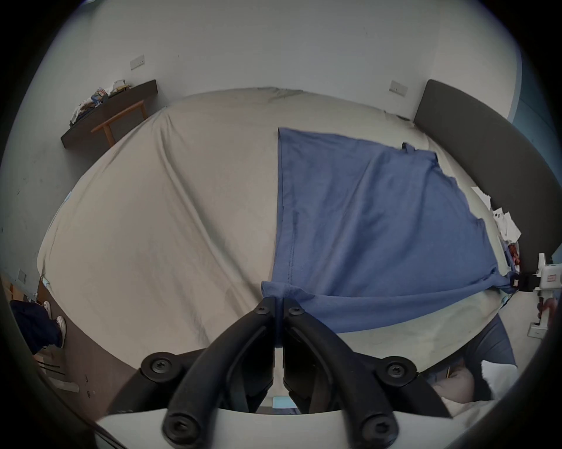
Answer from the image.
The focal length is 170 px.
Q1. Is the point at column 226, row 202 less than 44 cm away from where the picture was taken?
A1. Yep

Q2. The point at column 392, row 125 — depth in centimeters? Just the number.
A2. 71.9

Q3. Tell me: the point at column 215, row 307 or the point at column 311, row 339, which is nearer the camera?
A3. point at column 311, row 339

Q4. Please report the distance between the lens and the point at column 175, row 248. (in centimeters) Just the number.
A4. 20.0

Q5. From where this photo was taken, how far away is the point at column 368, row 217 in centimeters? Just the number.
A5. 24.7

